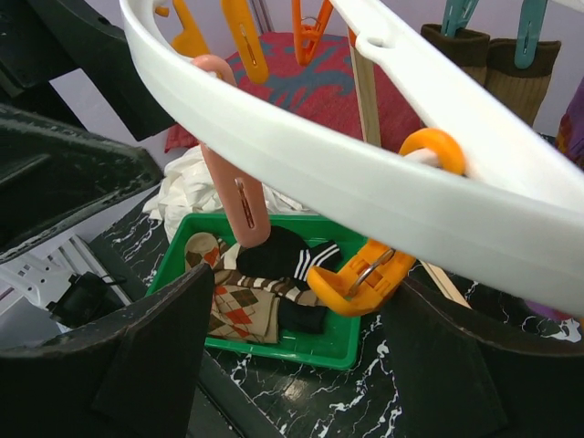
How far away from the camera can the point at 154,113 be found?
0.683 ft

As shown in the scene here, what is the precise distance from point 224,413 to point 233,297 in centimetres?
17.6

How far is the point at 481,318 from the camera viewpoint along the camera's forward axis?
0.09 m

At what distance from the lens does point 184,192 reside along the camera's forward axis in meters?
0.74

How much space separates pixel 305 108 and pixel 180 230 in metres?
0.34

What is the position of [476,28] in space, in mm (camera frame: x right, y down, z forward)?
(322, -345, 628)

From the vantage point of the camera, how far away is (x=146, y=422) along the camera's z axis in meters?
0.09

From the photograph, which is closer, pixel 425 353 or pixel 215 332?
pixel 425 353

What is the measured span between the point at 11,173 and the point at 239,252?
1.802ft

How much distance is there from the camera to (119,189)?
0.425 ft

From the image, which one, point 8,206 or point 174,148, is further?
point 174,148

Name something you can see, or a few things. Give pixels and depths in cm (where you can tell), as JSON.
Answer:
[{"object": "orange clip", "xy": [365, 275]}, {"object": "black striped sock", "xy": [285, 256], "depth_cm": 63.2}, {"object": "argyle socks", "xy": [239, 309], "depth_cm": 58.9}, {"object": "green tray", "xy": [339, 342], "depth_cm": 53.5}]

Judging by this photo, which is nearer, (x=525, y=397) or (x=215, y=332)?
(x=525, y=397)

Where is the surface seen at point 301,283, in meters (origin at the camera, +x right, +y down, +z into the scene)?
(0.010, 0.099, 0.587)

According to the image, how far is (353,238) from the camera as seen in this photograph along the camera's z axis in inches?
24.85

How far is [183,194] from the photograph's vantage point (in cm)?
74.2

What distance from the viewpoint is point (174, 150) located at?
0.94m

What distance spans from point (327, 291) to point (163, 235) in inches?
28.78
